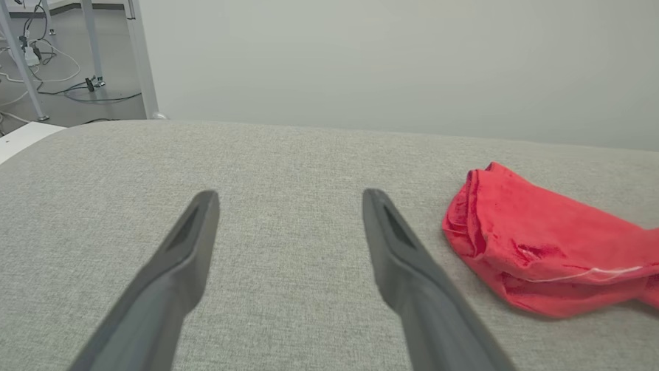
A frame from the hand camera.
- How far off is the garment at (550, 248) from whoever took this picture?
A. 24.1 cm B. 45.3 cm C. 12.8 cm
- A
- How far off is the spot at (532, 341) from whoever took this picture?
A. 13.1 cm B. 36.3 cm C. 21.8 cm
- C
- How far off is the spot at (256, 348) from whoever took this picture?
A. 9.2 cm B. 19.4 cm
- B
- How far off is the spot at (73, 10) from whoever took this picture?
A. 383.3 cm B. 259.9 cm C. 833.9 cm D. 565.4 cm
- B
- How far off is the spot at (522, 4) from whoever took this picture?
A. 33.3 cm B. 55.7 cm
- B
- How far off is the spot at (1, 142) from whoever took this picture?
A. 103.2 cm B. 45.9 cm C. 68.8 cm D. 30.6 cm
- C
